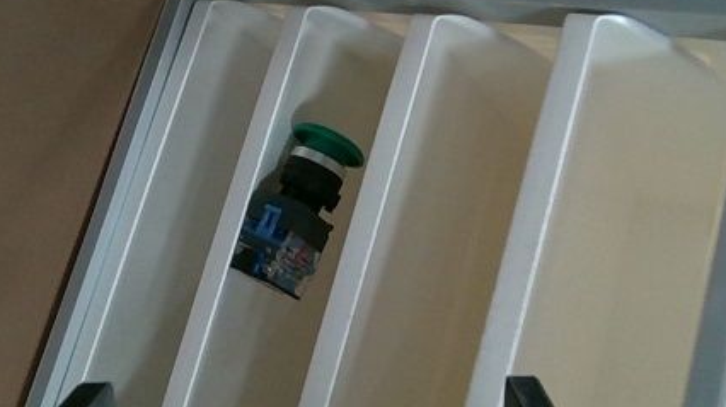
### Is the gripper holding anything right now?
No, the gripper isn't holding anything.

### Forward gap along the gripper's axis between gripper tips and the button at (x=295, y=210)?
0.142 m forward.

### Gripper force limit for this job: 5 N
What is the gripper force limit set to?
5 N

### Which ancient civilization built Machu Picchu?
The Inca

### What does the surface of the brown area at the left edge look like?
Plain, with no clear pattern

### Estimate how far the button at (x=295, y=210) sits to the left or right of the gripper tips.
From here, 0.017 m left.

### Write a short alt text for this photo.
A green push button with a black body lies in one of several white compartments.

